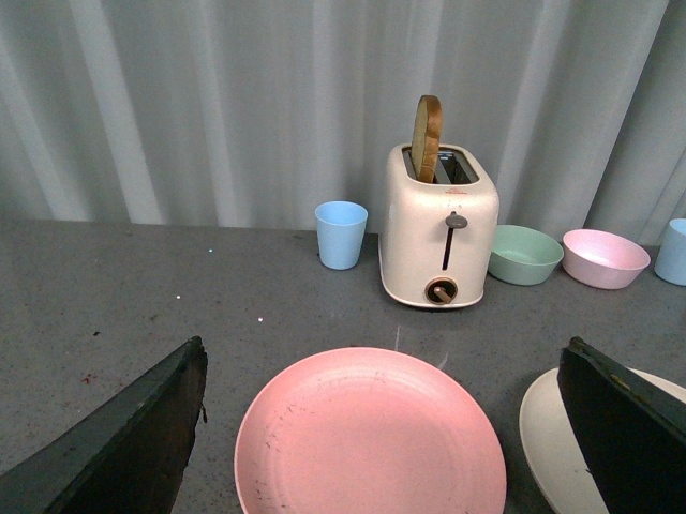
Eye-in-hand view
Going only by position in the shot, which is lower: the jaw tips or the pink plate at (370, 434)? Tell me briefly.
The pink plate at (370, 434) is lower in the shot.
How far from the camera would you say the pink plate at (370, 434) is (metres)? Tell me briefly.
0.399 m from the camera.
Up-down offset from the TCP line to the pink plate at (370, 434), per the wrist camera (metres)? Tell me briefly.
Move 0.269 m down.
